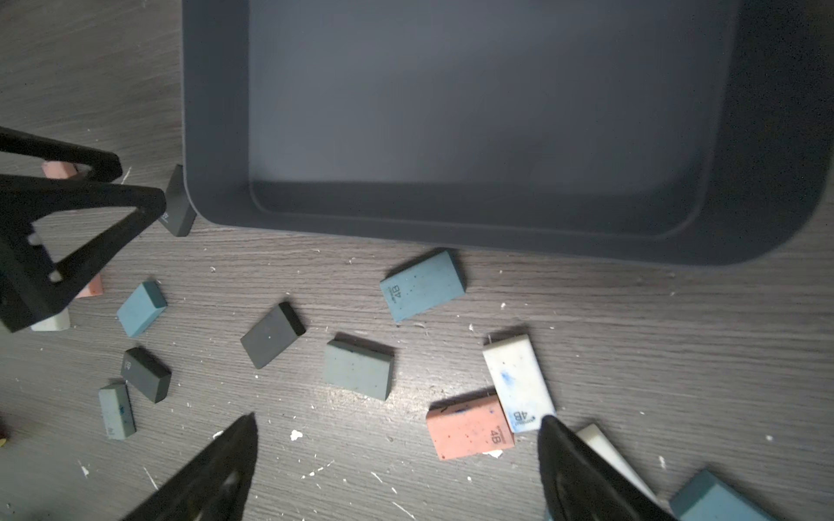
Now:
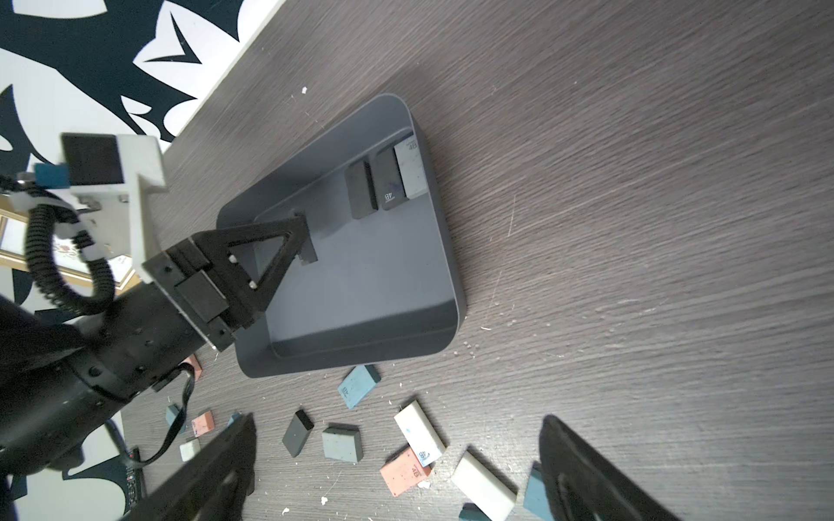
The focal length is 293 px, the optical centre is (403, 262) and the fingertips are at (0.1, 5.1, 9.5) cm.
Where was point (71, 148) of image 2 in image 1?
out of view
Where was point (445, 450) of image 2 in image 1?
[557, 417]
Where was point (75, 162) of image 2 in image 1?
out of view
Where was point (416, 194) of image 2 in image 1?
out of view
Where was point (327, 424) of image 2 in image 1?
[333, 334]
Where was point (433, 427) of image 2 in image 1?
[545, 380]
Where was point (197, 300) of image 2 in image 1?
out of view
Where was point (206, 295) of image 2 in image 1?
out of view
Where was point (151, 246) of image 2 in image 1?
out of view
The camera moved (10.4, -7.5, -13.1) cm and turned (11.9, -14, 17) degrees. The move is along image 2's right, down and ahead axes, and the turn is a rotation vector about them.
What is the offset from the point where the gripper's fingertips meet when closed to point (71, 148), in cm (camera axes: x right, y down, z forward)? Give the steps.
In image 1: out of view, so can't triangulate
Depth ≈ 16.6 cm
Right of the camera ≈ -18.9 cm
Down from the camera ≈ -6.1 cm
Offset = (right, down, depth) − fingertips = (-18.9, -6.1, 16.6) − (0.1, 5.1, 9.5) = (-19.0, -11.2, 7.1) cm
Between the fingers? no
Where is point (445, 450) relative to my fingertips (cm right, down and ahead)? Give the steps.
In image 1: (557, 417)
Lens distortion: small
Without the rotation = (557, 417) rotated by (-11.9, 14, -17) degrees = (769, 465)
Shift in x = 769 − 445 = 324 px
Pixels from centre = 769 − 403 = 366 px
Depth = (focal length × move right − pixels from centre × move ahead) ÷ shift = (293 × 10.4 − 366 × (-13.1)) ÷ 324 = (3047.2 − (-4794.6)) ÷ 324 = 7841.8 ÷ 324 = 24.2 cm
Right of the camera ≈ 3.5 cm
Down from the camera ≈ 14.6 cm
Offset = (right, down, depth) − fingertips = (3.5, 14.6, 24.2) − (0.1, 5.1, 9.5) = (3.4, 9.5, 14.7) cm
Between the fingers? no
